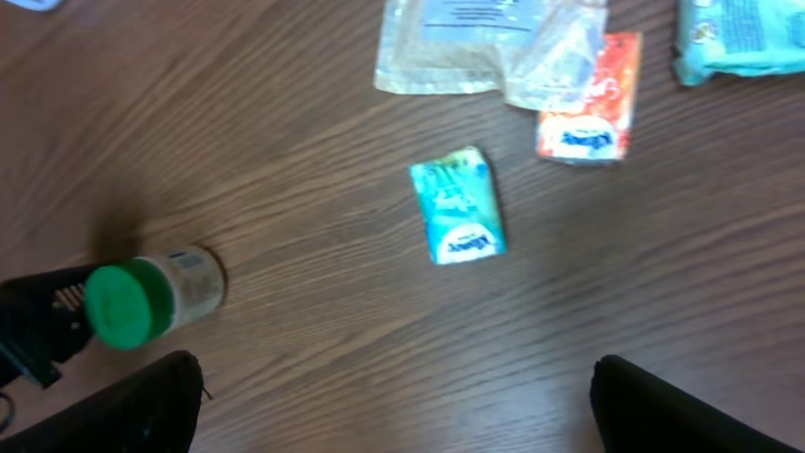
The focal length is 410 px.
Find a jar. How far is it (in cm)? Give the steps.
Pixel: (157, 291)
Endpoints: (145, 256), (165, 332)
Size in the image = √((165 - 145)² + (332 - 256)²) = 79 px
Real size ≈ 6.2 cm
Distance from the camera = focal length × real size / size in the image = 410 × 6.2 / 79 = 32.2 cm
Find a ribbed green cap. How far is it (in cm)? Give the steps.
Pixel: (130, 295)
Endpoints: (89, 315), (172, 294)
Size in the image = √((172 - 89)² + (315 - 294)²) = 86 px
Real size ≈ 6.6 cm
Distance from the camera = focal length × real size / size in the image = 410 × 6.6 / 86 = 31.5 cm
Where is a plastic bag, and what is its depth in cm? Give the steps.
Pixel: (462, 48)
Endpoints: (379, 55), (595, 55)
Size in the image = 595 - 379 = 216 px
Real size ≈ 14.6 cm
Distance from the camera = focal length × real size / size in the image = 410 × 14.6 / 216 = 27.7 cm
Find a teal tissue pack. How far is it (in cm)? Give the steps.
Pixel: (454, 184)
Endpoints: (446, 156), (473, 260)
Size in the image = √((473 - 446)² + (260 - 156)²) = 107 px
Real size ≈ 7.2 cm
Distance from the camera = focal length × real size / size in the image = 410 × 7.2 / 107 = 27.6 cm
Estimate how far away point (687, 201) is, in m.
0.258
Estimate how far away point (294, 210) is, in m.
0.346
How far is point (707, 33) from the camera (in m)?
0.218
